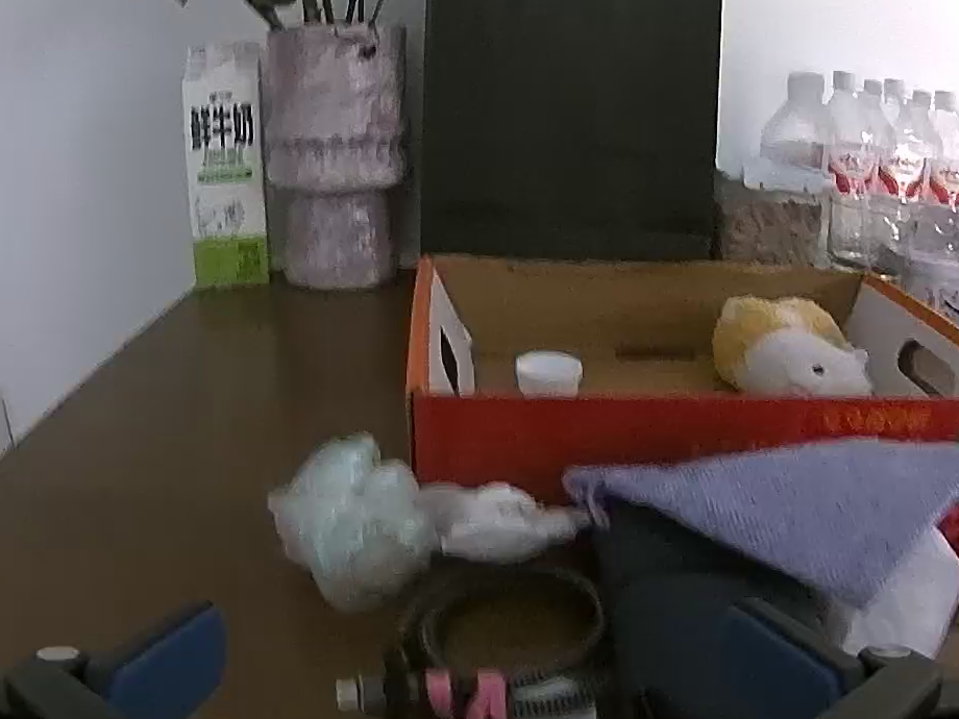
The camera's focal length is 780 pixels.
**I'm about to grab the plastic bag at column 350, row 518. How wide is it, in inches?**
2.4

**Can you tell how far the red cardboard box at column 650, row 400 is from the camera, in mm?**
314

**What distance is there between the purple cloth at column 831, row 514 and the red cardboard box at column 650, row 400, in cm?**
9.8

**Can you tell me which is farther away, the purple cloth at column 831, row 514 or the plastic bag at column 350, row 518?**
plastic bag

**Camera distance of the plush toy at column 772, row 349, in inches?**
17.4

